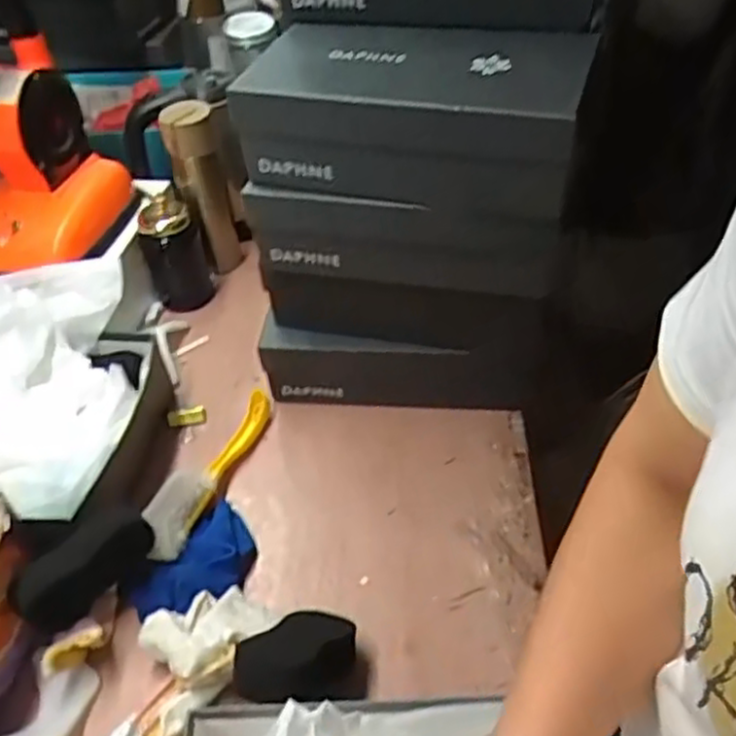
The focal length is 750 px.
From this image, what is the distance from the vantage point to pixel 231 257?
1.094 meters

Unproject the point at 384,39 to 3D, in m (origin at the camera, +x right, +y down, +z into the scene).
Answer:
(0.015, -0.298, 0.677)

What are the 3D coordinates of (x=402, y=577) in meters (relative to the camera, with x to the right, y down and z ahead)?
(0.033, 0.201, 0.719)

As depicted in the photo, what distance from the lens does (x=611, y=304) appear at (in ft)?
3.947

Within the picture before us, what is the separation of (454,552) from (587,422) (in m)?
0.612

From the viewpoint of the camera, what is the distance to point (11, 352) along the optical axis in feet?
2.549

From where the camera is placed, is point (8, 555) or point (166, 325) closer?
point (8, 555)

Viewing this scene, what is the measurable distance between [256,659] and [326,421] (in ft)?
1.056

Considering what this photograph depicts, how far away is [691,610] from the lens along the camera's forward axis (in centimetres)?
30.9

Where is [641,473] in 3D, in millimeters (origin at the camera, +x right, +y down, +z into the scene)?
(148, 57, 405)

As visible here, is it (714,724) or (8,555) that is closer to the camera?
(714,724)

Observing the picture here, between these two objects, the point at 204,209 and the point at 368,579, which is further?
the point at 204,209

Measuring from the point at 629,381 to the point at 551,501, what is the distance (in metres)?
0.243

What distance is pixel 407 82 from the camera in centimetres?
63.7

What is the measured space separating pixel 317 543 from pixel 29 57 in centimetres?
65.1

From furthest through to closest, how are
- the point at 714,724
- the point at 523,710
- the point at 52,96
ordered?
the point at 52,96
the point at 523,710
the point at 714,724

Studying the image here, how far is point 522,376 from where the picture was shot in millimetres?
1191

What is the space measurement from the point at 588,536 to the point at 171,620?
406 mm

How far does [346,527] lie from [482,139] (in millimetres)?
400

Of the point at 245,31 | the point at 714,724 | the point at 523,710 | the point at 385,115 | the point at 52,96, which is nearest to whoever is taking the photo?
the point at 714,724

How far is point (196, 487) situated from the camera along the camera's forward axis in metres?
0.761

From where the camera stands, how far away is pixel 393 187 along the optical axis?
2.188ft

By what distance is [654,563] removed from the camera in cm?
39.7
